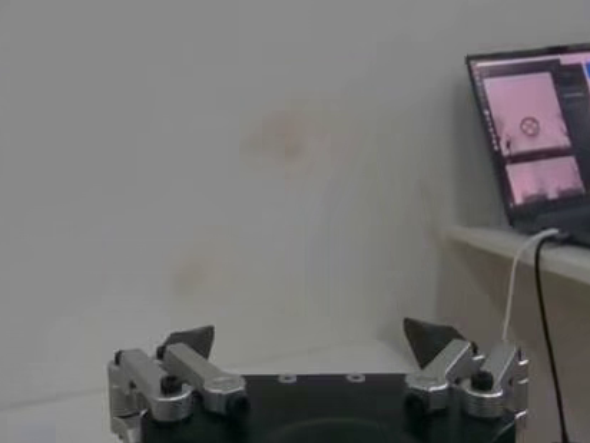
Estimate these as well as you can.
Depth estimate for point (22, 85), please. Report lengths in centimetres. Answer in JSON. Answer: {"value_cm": 60.8}
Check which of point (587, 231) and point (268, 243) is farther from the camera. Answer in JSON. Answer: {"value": "point (268, 243)"}
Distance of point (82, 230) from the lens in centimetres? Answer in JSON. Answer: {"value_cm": 63.9}
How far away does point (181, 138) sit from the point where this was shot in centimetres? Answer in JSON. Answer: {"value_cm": 65.1}
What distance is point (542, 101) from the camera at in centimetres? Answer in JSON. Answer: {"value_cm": 67.9}
